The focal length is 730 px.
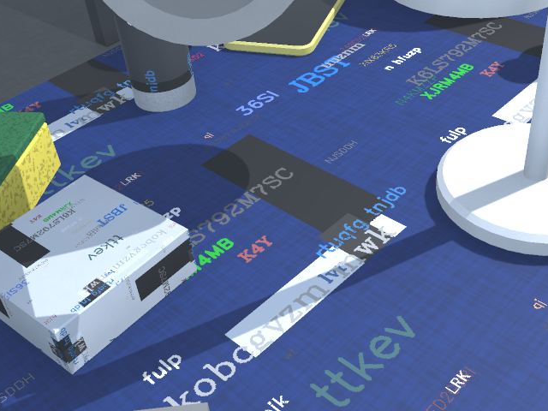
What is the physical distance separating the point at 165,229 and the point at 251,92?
0.18 m

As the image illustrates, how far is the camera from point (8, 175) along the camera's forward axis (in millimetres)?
400

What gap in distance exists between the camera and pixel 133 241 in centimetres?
35.3

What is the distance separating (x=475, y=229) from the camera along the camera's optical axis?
0.37 meters

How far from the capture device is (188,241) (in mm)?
362

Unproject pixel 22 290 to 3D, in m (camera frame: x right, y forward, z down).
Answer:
(-0.115, 0.334, 0.039)

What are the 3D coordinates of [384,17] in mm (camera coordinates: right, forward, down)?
(88, 578, -149)

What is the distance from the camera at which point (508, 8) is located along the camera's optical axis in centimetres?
55.6

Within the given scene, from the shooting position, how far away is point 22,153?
415mm

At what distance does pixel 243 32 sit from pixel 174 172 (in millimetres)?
134

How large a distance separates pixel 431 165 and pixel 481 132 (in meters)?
0.04

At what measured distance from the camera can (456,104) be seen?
0.47 m

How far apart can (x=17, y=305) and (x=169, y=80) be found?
8.21 inches

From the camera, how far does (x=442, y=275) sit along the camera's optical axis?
35.8cm

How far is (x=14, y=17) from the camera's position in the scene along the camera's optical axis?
7.404 feet

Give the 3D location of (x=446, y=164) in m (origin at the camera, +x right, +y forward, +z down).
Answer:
(0.095, 0.402, -0.022)
